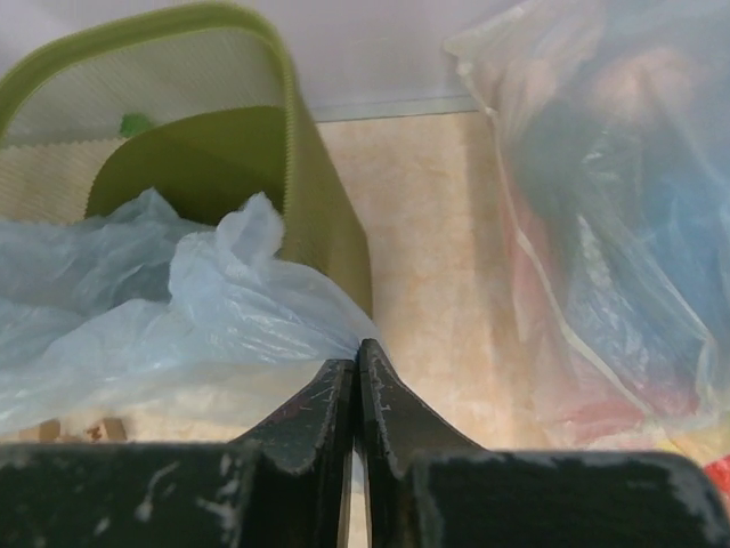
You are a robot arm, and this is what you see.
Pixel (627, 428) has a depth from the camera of 31.9 cm.
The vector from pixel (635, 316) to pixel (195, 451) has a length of 32.3 cm.
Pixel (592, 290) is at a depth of 31.6 cm.
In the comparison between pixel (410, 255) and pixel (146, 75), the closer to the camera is pixel (146, 75).
